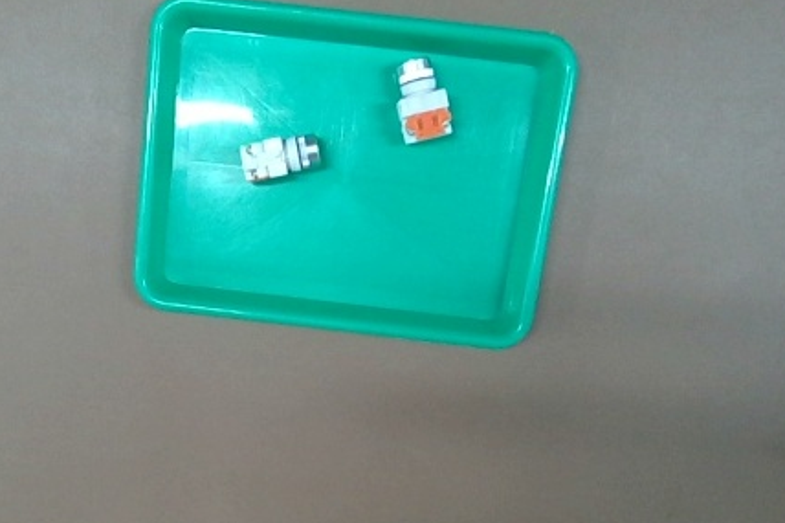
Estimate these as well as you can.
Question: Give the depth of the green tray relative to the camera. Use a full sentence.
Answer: The depth at the green tray is 60.9 cm.

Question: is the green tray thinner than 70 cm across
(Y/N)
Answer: Y

